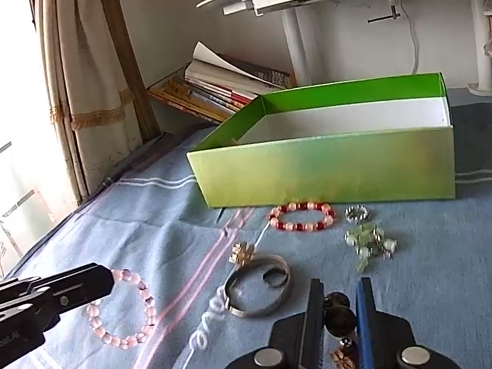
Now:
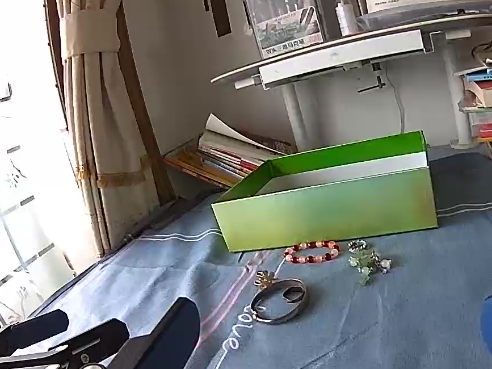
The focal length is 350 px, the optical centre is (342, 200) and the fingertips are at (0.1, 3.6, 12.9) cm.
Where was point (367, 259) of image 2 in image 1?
[367, 237]
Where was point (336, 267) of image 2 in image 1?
[329, 241]
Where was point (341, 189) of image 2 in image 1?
[340, 144]
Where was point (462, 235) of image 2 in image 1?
[484, 213]
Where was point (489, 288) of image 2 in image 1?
out of view
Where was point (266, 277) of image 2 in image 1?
[245, 252]
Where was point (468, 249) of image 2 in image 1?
[490, 235]
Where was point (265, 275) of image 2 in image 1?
[243, 249]
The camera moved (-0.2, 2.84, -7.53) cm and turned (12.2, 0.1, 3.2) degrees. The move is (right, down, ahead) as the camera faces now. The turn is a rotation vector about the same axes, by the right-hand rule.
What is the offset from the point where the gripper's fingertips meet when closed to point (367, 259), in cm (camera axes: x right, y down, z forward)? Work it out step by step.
In image 1: (367, 237)
Lens distortion: small
Corrected for the turn = (367, 237) rotated by (-12.2, -0.1, -3.2) degrees = (372, 314)
Disparity in y = 314 - 259 = 55 px
Pixels from centre = 314 - 200 = 114 px
Depth = (focal length · move down - pixels from centre · move ahead) / disparity = (350 · 2.84 - 114 · (-7.53)) / 55 = (994 - (-858.42)) / 55 = 1852.42 / 55 = 33.7 cm
Right of the camera = (x - centre x) · depth / focal length = (367 - 342) · 33.7 / 350 = 2.4 cm
Down from the camera = (y - centre y) · depth / focal length = (259 - 200) · 33.7 / 350 = 5.7 cm
Offset = (right, down, depth) - fingertips = (2.4, 5.7, 33.7) - (0.1, 3.6, 12.9) = (2.3, 2.1, 20.8) cm
Would closing now pinch that exact spot? no
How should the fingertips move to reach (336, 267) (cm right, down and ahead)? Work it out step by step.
In image 1: (329, 241)
Lens distortion: small
Corrected for the turn = (329, 241) rotated by (-12.2, -0.1, -3.2) degrees = (332, 320)
Disparity in y = 320 - 267 = 53 px
Pixels from centre = 320 - 200 = 120 px
Depth = (focal length · move down - pixels from centre · move ahead) / disparity = (350 · 2.84 - 120 · (-7.53)) / 53 = (994 - (-903.6)) / 53 = 1897.6 / 53 = 35.8 cm
Right of the camera = (x - centre x) · depth / focal length = (336 - 342) · 35.8 / 350 = -0.6 cm
Down from the camera = (y - centre y) · depth / focal length = (267 - 200) · 35.8 / 350 = 6.9 cm
Offset = (right, down, depth) - fingertips = (-0.6, 6.9, 35.8) - (0.1, 3.6, 12.9) = (-0.7, 3.3, 22.9) cm
Would closing now pinch that exact spot? no
